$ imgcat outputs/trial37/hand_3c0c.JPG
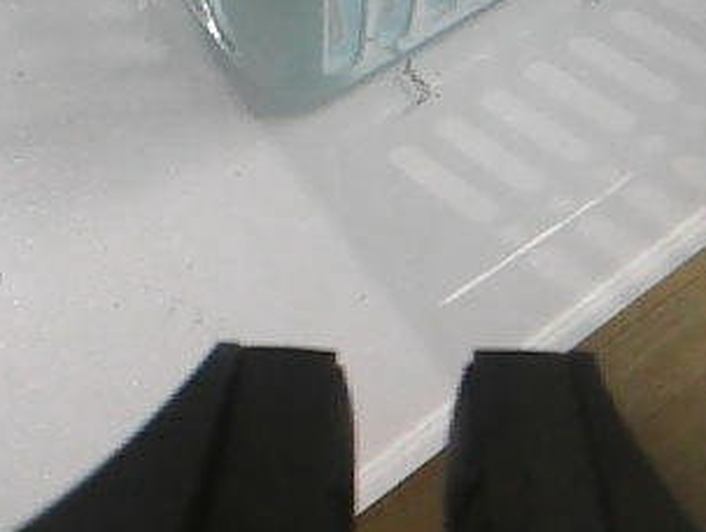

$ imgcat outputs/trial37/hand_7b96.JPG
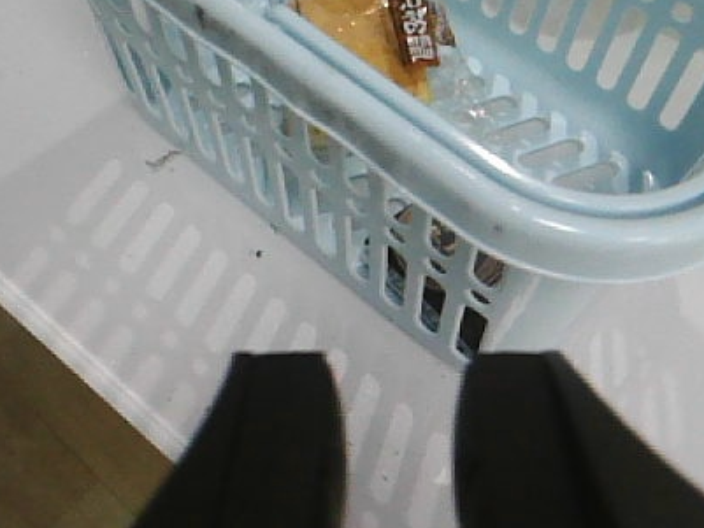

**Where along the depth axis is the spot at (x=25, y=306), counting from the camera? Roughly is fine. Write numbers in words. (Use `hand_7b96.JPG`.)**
sixteen inches

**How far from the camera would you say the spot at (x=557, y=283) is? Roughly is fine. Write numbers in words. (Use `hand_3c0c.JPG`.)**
fourteen inches

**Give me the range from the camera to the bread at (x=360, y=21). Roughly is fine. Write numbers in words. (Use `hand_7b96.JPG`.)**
sixteen inches

